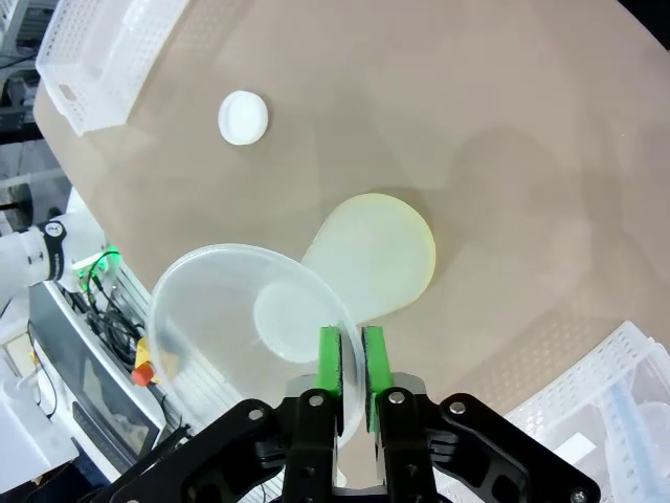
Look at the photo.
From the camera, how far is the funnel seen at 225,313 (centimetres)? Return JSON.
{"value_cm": 18.3}
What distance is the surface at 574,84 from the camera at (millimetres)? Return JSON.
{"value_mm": 238}
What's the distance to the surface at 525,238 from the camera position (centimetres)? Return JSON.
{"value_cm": 28.8}
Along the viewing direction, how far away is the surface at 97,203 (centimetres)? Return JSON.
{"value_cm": 48.9}
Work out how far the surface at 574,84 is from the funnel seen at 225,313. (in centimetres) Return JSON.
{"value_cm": 30.1}
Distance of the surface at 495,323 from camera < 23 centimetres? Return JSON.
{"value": false}
